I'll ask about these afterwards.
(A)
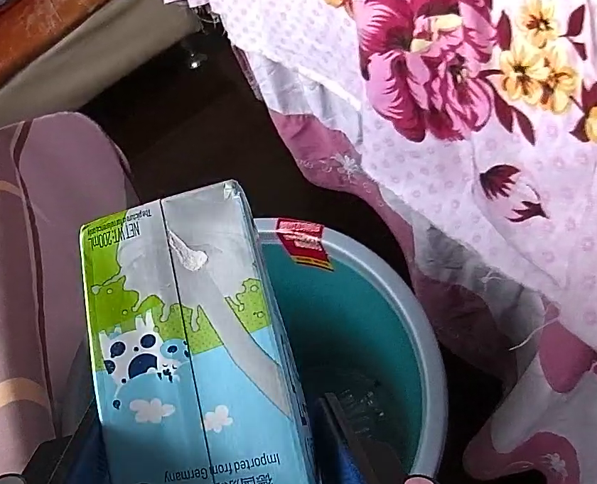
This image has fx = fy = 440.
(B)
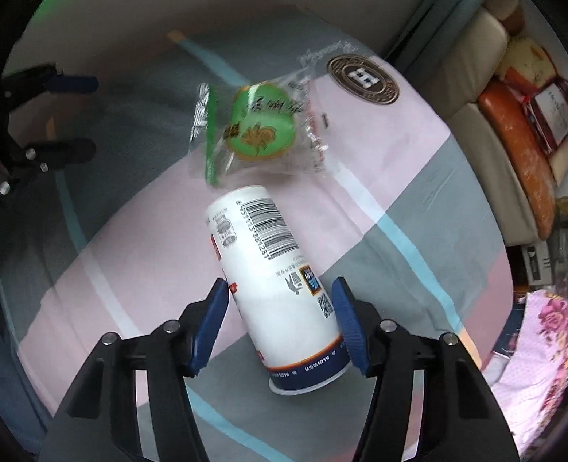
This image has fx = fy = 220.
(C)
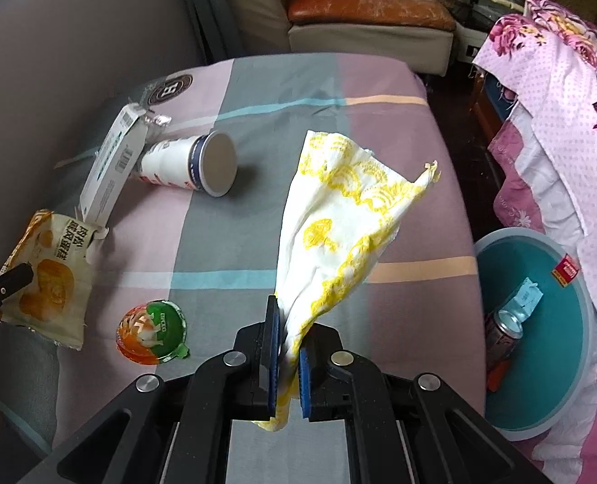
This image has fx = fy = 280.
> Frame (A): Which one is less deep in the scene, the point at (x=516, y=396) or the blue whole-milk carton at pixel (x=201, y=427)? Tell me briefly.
Going with the blue whole-milk carton at pixel (x=201, y=427).
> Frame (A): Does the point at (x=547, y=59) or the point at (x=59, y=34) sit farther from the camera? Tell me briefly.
The point at (x=59, y=34) lies farther out.
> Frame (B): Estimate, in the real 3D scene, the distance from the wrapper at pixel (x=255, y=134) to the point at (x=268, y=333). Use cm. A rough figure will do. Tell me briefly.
Estimated: 11cm.
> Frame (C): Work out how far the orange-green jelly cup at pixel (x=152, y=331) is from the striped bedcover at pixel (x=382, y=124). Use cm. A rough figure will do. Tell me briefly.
It comes to 28cm.
